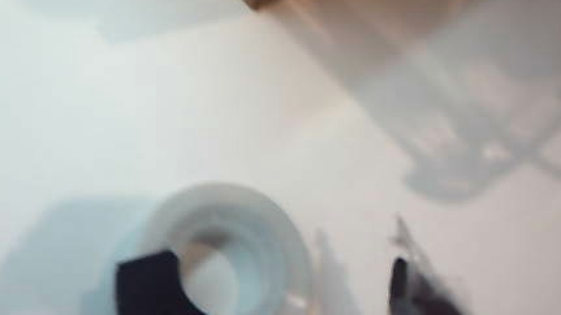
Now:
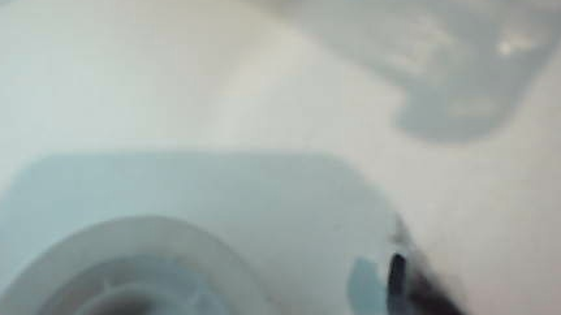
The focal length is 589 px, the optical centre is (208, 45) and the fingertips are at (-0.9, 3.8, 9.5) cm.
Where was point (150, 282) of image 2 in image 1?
[239, 223]
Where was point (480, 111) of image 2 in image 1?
[459, 187]
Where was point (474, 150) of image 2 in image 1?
[449, 209]
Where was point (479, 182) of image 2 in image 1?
[446, 230]
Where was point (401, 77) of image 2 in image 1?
[417, 152]
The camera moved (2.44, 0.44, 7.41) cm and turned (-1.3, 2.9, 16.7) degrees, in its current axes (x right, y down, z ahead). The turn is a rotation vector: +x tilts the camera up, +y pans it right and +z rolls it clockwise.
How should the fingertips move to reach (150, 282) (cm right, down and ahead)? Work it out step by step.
Same point in image 1: (239, 223)
Lens distortion: small
Without the rotation = (239, 223) rotated by (1.3, -2.9, -16.7) degrees = (257, 196)
Parallax in x = 257 - 150 = 107 px
Pixels from centre = 257 - 208 = 49 px
Depth = (focal length * move right - pixels from centre * move ahead) / parallax = (589 * 2.44 - 49 * 7.41) / 107 = (1437.16 - 363.09) / 107 = 1074.07 / 107 = 10.0 cm
Right of the camera = (x - centre x) * depth / focal length = (150 - 208) * 10.0 / 589 = -1.0 cm
Down from the camera = (y - centre y) * depth / focal length = (282 - 45) * 10.0 / 589 = 4.0 cm
From the fingertips = (right, down, depth) - fingertips = (-1.0, 4.0, 10.0) - (-0.9, 3.8, 9.5) = (-0.1, 0.2, 0.5) cm
Between the fingers? yes
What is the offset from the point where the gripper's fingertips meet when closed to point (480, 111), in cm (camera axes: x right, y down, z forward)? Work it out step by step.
Same point in image 1: (459, 187)
Lens distortion: small
Without the rotation = (459, 187) rotated by (1.3, -2.9, -16.7) degrees = (451, 99)
Parallax in x = 451 - 480 = -29 px
Pixels from centre = 451 - 208 = 243 px
Depth = (focal length * move right - pixels from centre * move ahead) / parallax = (589 * 2.44 - 243 * 7.41) / (-29) = (1437.16 - 1800.63) / (-29) = -363.47 / (-29) = 12.5 cm
Right of the camera = (x - centre x) * depth / focal length = (480 - 208) * 12.5 / 589 = 5.8 cm
Down from the camera = (y - centre y) * depth / focal length = (111 - 45) * 12.5 / 589 = 1.4 cm
From the fingertips = (right, down, depth) - fingertips = (5.8, 1.4, 12.5) - (-0.9, 3.8, 9.5) = (6.7, -2.4, 3.0) cm
Between the fingers? no
